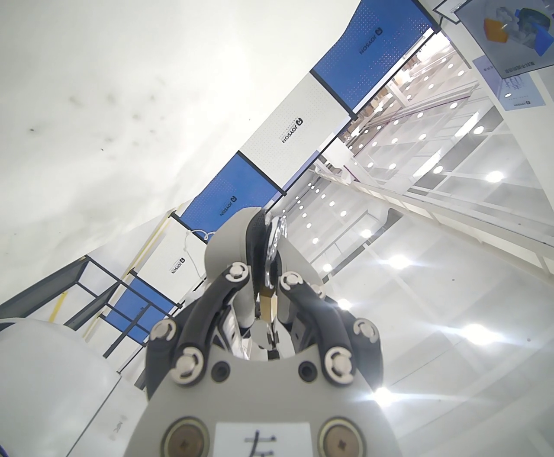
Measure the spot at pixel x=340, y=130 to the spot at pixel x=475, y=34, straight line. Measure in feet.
5.3

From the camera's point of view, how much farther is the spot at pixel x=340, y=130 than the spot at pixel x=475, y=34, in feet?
3.8

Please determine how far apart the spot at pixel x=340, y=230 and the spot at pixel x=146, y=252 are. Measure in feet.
29.6

